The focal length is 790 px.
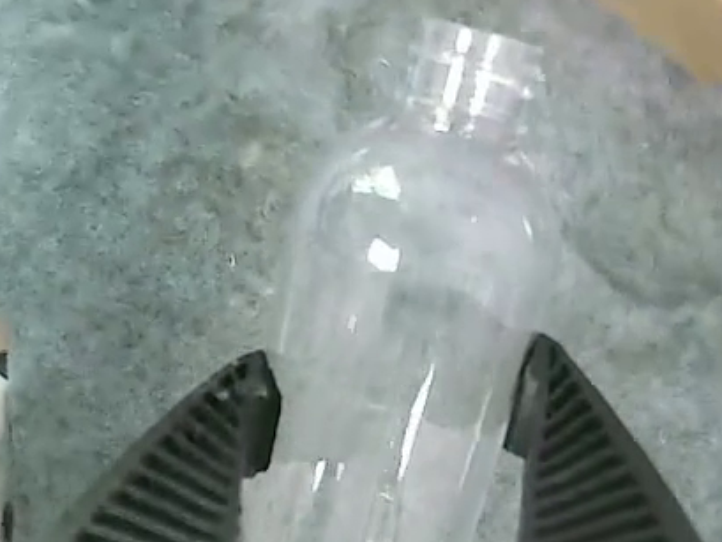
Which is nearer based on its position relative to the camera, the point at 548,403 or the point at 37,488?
the point at 548,403

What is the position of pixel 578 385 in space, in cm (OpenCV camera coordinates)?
(3.3, 1.7, 11.8)

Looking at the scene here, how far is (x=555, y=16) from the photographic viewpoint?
22.6cm

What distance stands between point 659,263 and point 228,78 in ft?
0.454

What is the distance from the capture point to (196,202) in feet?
0.797

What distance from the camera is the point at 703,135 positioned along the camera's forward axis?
0.220 meters

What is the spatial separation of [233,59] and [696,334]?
0.158m

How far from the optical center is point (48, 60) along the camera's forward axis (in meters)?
0.250

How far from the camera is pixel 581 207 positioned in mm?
226

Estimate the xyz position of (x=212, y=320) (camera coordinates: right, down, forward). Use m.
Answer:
(-0.044, 0.015, 0.242)

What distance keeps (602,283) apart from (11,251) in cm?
17.7

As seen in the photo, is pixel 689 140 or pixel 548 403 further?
pixel 689 140

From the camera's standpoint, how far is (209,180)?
242mm

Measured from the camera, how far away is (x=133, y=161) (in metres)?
0.246

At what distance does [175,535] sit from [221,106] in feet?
0.555

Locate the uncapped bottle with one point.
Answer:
(428, 225)

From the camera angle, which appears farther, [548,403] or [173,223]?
[173,223]

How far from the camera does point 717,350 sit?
0.220 metres
